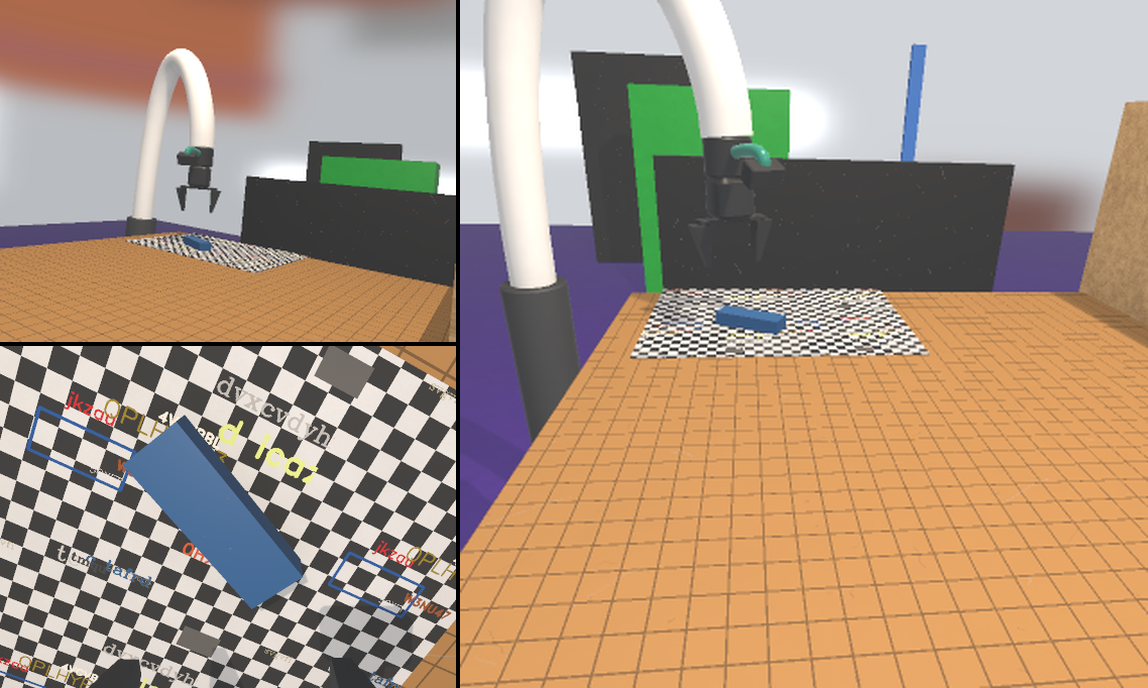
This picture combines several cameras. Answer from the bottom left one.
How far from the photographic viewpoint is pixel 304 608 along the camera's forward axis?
0.22 metres

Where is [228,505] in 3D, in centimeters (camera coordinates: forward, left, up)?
(18.0, -0.1, 0.5)

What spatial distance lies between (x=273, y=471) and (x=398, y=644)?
0.388 ft

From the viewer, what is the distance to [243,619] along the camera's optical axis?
0.22 m

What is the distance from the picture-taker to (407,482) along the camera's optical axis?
0.19 m

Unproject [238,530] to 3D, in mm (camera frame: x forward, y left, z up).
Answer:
(184, -5, -6)

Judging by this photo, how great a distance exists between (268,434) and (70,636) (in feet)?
0.51

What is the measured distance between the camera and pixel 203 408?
0.602 ft

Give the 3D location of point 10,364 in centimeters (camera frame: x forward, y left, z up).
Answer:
(18.5, 9.0, 6.4)

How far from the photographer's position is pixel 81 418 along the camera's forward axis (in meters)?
0.19

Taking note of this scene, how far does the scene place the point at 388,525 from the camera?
19.5cm

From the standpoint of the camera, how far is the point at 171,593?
0.22 metres

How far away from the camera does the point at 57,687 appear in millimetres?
253

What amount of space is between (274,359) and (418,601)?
139 millimetres

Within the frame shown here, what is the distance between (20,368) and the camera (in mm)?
185
